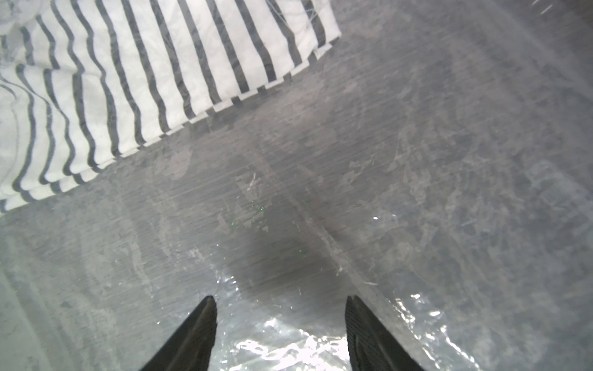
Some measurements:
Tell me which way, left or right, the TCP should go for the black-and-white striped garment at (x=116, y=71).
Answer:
left
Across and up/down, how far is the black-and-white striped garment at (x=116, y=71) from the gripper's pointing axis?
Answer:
left: 4.8 in, up: 3.6 in
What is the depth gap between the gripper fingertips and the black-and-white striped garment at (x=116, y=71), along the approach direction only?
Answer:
4.0 in
